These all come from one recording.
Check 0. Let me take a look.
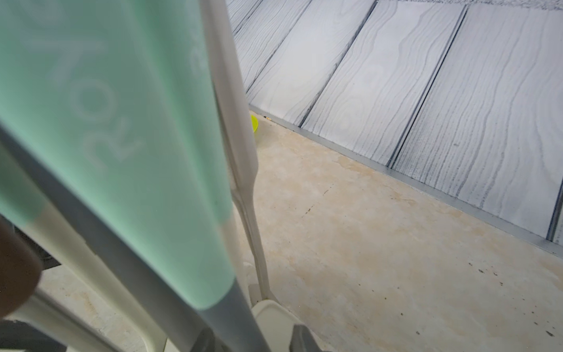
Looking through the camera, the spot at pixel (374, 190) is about four hundred seventy-three millimetres away.
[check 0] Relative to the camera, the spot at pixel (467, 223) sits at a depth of four hundred sixteen millimetres.
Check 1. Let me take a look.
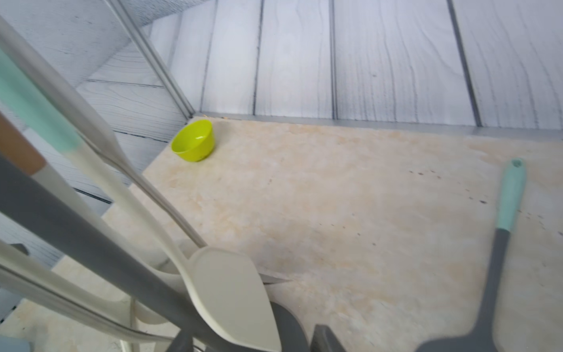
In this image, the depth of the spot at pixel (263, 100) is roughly six hundred twenty-nine millimetres.
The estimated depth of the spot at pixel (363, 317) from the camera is three hundred three millimetres.
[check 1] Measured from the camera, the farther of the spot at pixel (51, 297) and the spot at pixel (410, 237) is the spot at pixel (410, 237).
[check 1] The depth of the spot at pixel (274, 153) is five hundred thirty-eight millimetres.
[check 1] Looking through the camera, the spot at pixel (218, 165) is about five hundred seventy-nine millimetres away.
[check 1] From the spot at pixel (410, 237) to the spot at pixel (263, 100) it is four hundred twenty-two millimetres.
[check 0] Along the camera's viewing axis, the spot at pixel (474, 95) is three hundred eighty-seven millimetres out.
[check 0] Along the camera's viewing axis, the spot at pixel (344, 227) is four hundred twenty-four millimetres out.
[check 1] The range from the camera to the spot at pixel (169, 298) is one hundred eighty-seven millimetres.
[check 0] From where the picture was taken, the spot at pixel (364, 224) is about four hundred twenty-six millimetres away.
